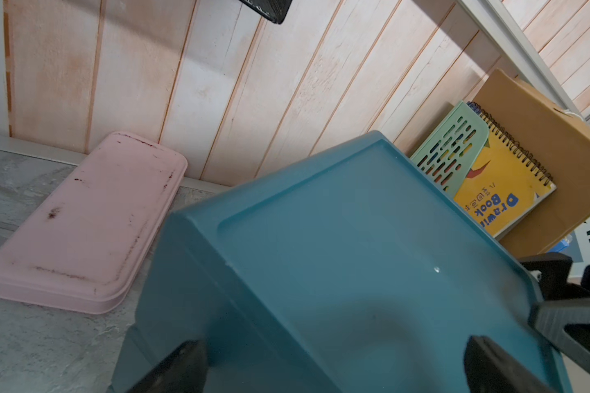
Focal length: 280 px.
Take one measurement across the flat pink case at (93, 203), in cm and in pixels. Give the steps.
Actual size ≈ 19.2 cm
Edges: (44, 306), (128, 133)
Size in pixels = sqrt((128 - 44)^2 + (306 - 133)^2) = 192 px
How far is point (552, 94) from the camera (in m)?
0.47
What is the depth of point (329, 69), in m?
0.38
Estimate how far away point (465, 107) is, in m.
0.44
